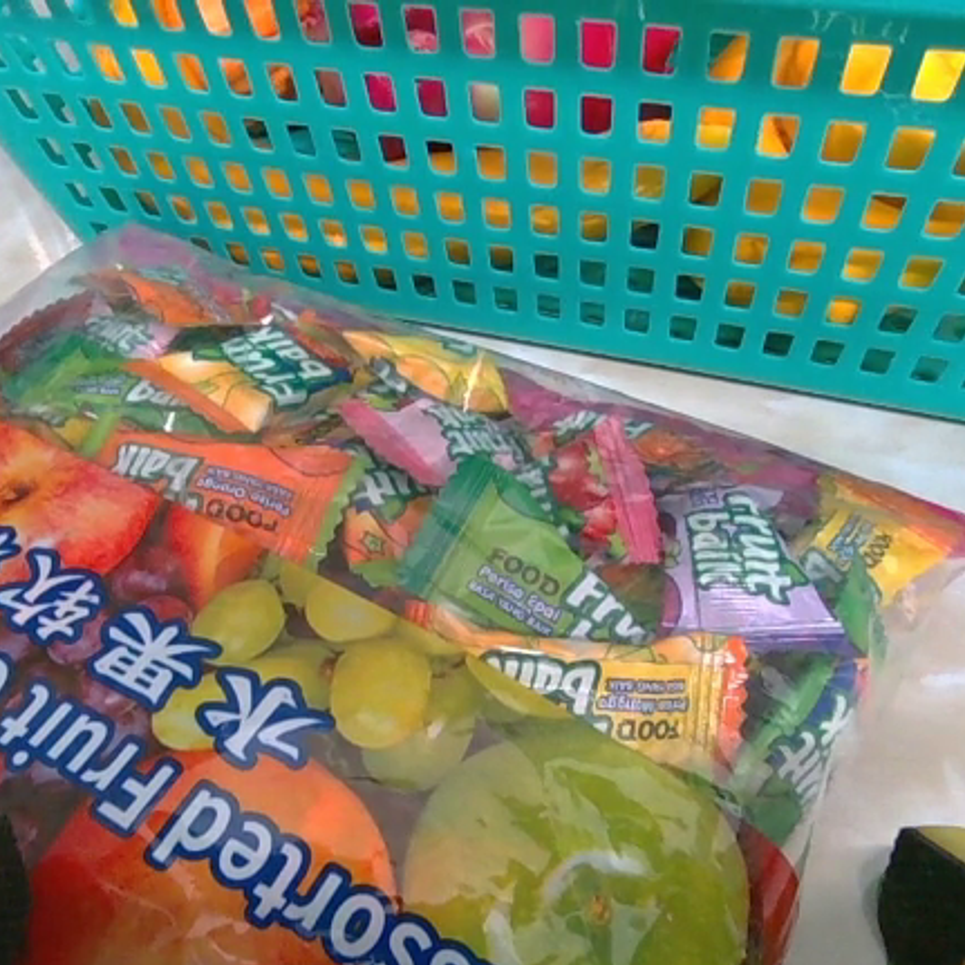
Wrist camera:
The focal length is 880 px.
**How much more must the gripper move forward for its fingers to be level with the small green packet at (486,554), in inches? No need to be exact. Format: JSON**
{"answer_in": 2}

